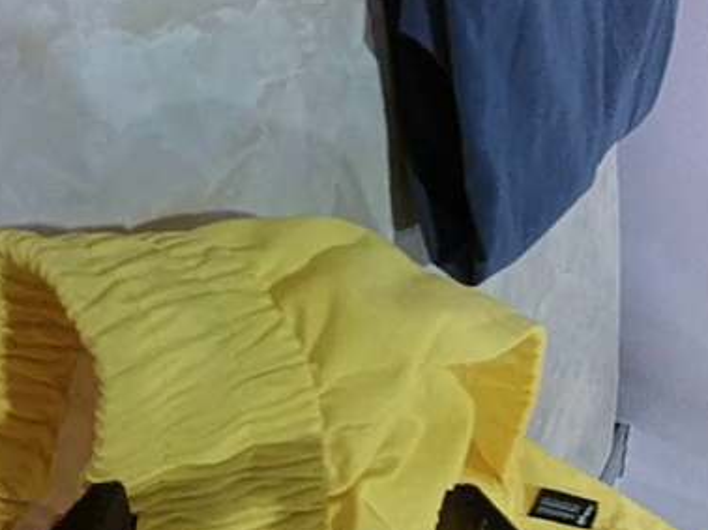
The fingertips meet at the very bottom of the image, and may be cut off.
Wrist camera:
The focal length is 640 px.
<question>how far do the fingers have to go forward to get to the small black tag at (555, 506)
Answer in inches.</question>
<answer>~3.7 in</answer>
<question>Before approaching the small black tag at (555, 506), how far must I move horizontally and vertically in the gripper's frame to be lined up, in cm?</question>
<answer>11.7 cm to the right; 13.6 cm down</answer>
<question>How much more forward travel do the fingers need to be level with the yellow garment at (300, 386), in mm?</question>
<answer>~29 mm</answer>
